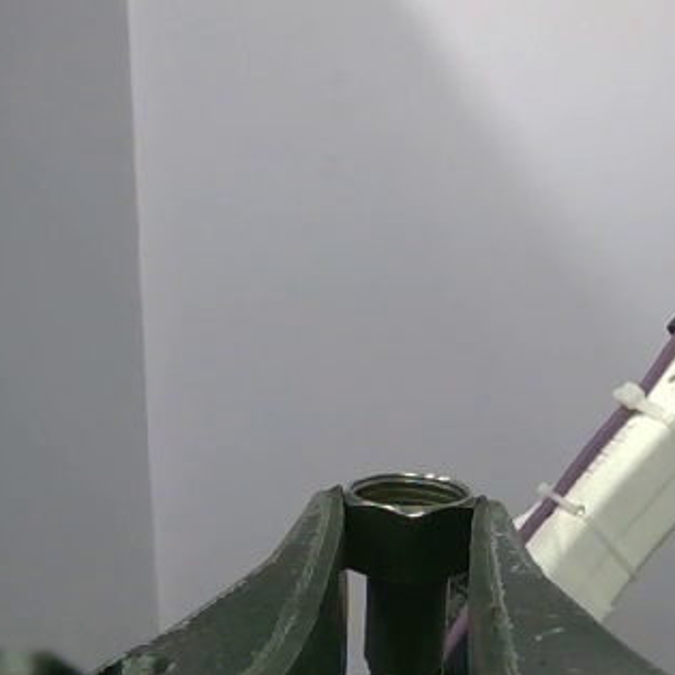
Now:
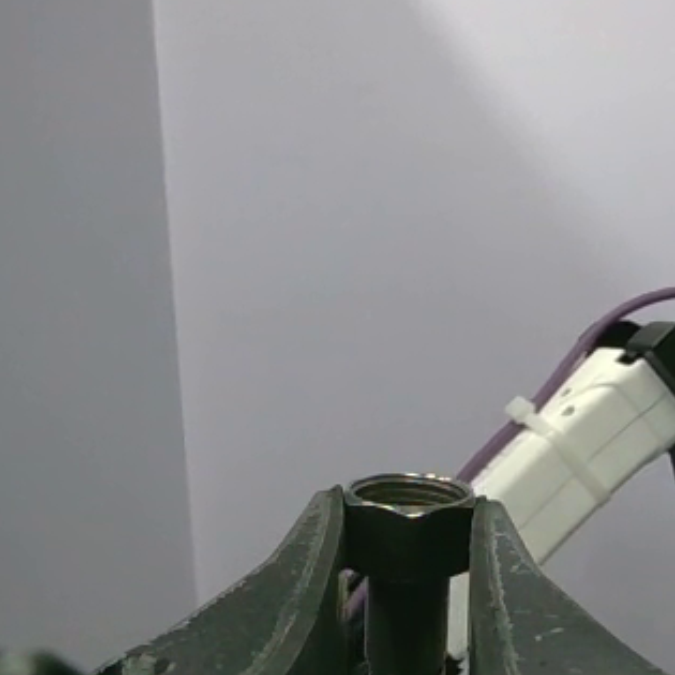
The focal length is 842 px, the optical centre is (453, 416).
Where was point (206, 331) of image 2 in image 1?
[175, 322]
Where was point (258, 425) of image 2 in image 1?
[225, 419]
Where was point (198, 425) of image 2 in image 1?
[163, 418]
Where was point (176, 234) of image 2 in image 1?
[146, 223]
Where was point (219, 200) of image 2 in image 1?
[191, 189]
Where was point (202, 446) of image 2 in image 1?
[167, 440]
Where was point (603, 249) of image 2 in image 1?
[579, 251]
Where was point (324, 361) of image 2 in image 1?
[295, 355]
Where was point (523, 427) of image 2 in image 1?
moved
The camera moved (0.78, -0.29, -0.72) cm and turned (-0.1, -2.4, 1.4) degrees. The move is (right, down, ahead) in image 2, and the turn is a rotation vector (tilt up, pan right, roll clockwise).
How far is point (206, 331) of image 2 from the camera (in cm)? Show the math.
Same point in image 1: (175, 322)
Lens distortion: small
With the camera's turn undone = (175, 322) rotated by (0.1, 2.4, -1.4) degrees = (211, 328)
Shift in x = 211 - 206 = 5 px, too small to triangulate
Depth: about 104.0 cm
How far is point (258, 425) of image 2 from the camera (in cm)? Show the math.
Same point in image 1: (225, 419)
Lens distortion: small
With the camera's turn undone = (225, 419) rotated by (0.1, 2.4, -1.4) degrees = (263, 423)
Shift in x = 263 - 258 = 5 px, too small to triangulate
Depth: about 103.1 cm
